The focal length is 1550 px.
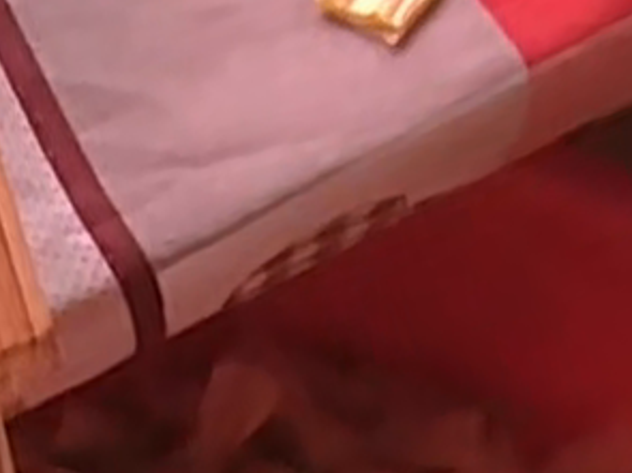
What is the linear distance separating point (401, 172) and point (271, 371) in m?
0.171

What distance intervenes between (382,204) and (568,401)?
6.06 inches

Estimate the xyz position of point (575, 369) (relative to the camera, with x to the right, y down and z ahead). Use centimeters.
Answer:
(6.7, 3.5, 41.5)

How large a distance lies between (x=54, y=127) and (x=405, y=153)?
0.063 metres

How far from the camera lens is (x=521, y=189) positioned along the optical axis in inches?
14.92

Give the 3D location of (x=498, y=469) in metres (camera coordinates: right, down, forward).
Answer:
(0.050, 0.065, 0.438)

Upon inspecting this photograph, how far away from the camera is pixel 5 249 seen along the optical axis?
221 millimetres

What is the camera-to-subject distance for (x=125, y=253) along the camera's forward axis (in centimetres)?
26.4

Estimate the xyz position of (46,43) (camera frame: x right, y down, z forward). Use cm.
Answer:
(-4.9, -3.5, 27.9)

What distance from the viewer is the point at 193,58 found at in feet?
0.917

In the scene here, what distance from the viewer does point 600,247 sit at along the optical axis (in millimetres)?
382

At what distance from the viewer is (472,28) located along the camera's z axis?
0.283 meters

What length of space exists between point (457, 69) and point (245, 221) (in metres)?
0.047

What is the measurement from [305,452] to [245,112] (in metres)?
0.180

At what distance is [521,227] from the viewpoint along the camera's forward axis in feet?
1.281

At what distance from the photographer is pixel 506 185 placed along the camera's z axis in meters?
0.381

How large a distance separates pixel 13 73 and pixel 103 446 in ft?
0.666

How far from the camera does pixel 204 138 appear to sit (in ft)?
0.892
